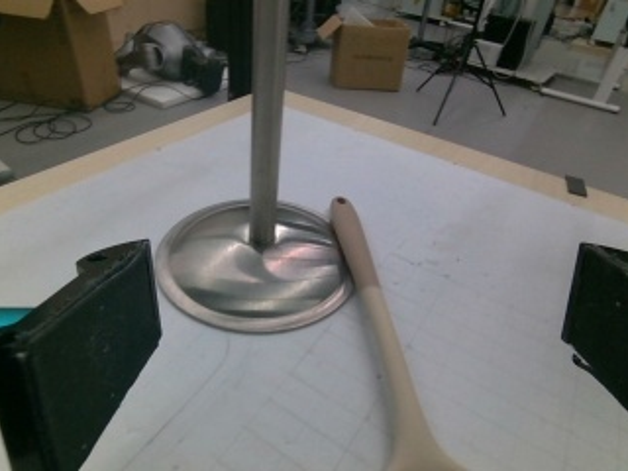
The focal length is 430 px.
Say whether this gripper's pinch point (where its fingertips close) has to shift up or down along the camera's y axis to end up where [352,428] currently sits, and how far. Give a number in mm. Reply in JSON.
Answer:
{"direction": "down", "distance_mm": 92}

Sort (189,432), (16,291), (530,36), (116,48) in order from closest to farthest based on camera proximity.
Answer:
(189,432), (16,291), (116,48), (530,36)

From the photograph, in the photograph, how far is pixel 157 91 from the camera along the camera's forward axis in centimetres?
218.6

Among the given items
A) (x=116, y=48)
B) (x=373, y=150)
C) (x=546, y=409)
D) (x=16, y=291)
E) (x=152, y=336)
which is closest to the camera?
(x=152, y=336)

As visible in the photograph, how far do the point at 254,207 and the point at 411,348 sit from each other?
13.6 centimetres

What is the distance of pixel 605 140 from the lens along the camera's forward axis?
2.45 meters

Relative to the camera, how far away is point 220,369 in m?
0.24

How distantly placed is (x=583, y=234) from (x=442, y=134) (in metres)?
1.97

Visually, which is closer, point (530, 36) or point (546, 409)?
point (546, 409)

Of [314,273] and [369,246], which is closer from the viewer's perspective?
[314,273]

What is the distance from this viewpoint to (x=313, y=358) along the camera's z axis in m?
0.25

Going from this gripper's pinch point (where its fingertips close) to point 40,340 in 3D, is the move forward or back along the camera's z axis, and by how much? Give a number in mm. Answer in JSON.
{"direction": "back", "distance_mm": 59}

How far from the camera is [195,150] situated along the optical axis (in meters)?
0.44

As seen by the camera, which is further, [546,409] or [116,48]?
[116,48]

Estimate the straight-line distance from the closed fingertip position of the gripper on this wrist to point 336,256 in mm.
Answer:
208

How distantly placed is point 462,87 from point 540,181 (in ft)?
9.05

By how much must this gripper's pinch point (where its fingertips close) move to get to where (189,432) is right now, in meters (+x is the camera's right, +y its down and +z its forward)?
(-0.072, 0.090, 0.096)

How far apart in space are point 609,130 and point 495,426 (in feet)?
9.88

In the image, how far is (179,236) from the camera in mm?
324

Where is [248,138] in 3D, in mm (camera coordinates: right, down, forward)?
(-74, -109, 480)

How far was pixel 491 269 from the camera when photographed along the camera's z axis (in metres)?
0.33

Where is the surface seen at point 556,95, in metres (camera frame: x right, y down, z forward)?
(1.751, -1.013, 3.040)

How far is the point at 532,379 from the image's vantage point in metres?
0.25

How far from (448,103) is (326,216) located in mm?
2594

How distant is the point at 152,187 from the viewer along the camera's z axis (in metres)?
0.38

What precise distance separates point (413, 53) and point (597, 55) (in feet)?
5.08

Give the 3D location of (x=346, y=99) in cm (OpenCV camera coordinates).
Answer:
(19.3, -81.1, 253.2)
